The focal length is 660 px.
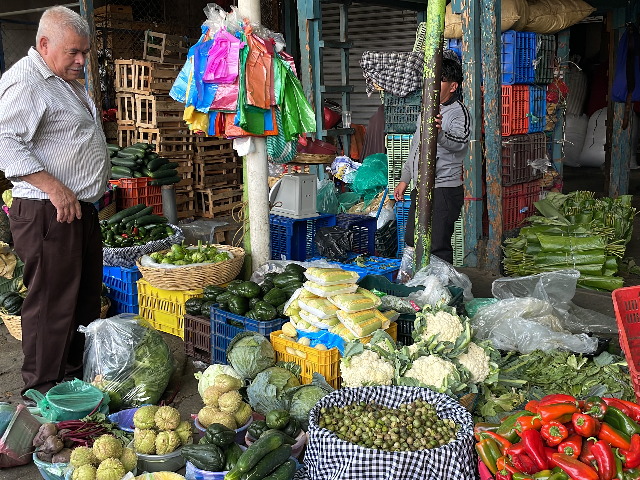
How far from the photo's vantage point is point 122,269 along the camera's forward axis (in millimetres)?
5589

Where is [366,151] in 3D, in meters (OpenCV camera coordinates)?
(0.71, -1.35, 10.12)

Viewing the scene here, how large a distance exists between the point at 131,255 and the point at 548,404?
3.87m

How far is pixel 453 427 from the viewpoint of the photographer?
316cm

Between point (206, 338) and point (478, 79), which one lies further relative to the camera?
point (478, 79)

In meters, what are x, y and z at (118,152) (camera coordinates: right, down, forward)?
(-2.63, -1.14, 8.72)

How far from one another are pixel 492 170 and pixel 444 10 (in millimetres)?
2504

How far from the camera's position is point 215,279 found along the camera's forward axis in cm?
516

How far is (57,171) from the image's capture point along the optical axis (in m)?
3.97

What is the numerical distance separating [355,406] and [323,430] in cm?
34

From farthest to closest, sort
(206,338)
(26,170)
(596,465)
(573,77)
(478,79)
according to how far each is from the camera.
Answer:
(573,77) → (478,79) → (206,338) → (26,170) → (596,465)

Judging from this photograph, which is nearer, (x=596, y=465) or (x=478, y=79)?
(x=596, y=465)

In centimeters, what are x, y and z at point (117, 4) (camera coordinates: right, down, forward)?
(-367, -427, 1210)

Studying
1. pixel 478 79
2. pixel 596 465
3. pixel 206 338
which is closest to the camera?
pixel 596 465

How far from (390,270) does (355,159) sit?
21.1 feet

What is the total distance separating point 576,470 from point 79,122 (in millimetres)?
3273

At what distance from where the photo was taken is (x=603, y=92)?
1474 centimetres

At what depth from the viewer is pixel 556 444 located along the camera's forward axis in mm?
2850

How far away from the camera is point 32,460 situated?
3.55m

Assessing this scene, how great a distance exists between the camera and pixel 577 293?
6.17m

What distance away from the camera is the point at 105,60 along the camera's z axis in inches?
436

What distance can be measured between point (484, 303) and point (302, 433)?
7.16ft

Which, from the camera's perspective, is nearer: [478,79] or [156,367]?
[156,367]
